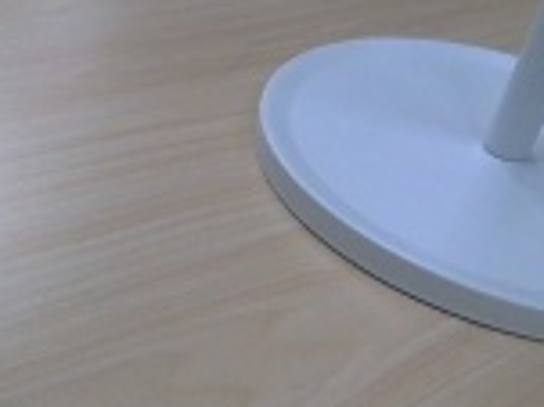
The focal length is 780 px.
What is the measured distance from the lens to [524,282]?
0.270 m

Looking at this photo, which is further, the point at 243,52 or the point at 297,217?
the point at 243,52

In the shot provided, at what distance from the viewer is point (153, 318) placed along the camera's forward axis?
236mm

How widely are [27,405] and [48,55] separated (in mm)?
209

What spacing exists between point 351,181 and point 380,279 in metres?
0.044

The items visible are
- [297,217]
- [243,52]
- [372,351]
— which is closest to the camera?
[372,351]

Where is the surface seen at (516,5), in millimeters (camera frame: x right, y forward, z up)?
(154, 537, 125)

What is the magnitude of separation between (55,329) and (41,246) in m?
0.040

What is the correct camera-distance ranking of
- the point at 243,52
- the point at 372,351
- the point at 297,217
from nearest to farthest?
1. the point at 372,351
2. the point at 297,217
3. the point at 243,52

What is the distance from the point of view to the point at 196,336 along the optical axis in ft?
0.769

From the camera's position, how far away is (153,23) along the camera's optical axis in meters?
0.415

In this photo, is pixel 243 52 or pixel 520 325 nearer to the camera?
pixel 520 325

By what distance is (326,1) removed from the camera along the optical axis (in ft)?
1.588

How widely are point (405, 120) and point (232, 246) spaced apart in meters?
0.116

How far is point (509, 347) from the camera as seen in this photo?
0.853 ft

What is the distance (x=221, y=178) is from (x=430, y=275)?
9.0 cm

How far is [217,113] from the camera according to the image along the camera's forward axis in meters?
0.349

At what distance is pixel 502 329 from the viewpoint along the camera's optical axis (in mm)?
265

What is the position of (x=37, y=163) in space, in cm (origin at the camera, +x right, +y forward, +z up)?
(-9.0, 29.3, 1.5)

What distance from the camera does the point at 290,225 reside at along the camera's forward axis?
0.291 metres

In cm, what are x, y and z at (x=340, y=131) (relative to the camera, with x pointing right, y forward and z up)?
(2.7, 33.4, 2.9)

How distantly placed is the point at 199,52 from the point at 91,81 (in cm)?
6.7
